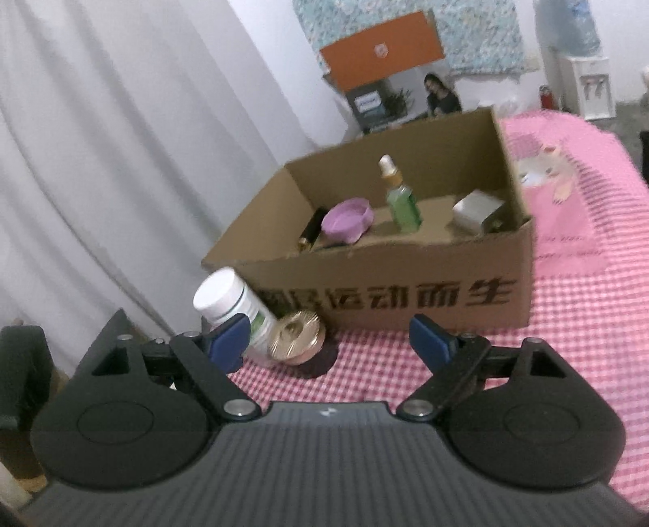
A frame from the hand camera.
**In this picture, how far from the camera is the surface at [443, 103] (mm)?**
~1074 millimetres

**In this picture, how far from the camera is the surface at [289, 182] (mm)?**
~463 millimetres

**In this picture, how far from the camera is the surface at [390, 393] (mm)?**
~236 millimetres

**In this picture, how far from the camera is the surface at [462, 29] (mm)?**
~1263 millimetres

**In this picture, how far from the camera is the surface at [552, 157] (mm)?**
~337 millimetres

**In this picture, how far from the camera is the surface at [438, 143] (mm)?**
~354 millimetres

